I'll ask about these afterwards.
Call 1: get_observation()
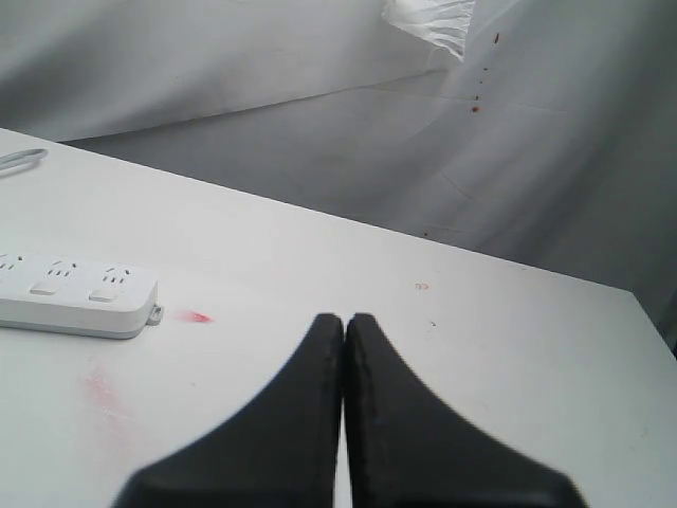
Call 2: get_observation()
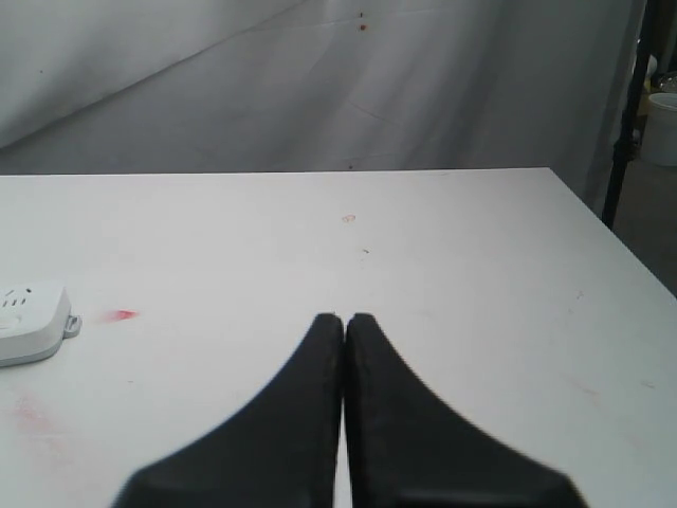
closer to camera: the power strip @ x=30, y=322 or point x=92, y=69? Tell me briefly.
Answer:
Closer: the power strip @ x=30, y=322
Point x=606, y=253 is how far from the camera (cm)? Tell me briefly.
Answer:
Approximately 53.8 cm.
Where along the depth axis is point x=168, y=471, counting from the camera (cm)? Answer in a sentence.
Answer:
I'd estimate 5.6 cm.
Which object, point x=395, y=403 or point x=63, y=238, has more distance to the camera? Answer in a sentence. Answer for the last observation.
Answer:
It's point x=63, y=238.
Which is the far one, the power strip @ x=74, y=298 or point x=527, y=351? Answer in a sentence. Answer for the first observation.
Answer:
That would be point x=527, y=351.
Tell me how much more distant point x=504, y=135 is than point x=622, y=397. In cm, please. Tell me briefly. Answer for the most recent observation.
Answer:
65.7 cm more distance.
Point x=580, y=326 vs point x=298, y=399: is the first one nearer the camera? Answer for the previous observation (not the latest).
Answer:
No
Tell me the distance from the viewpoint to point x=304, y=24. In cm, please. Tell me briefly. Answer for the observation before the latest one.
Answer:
Approximately 86.6 cm.
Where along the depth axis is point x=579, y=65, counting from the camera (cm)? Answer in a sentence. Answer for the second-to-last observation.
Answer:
Its depth is about 87.4 cm.
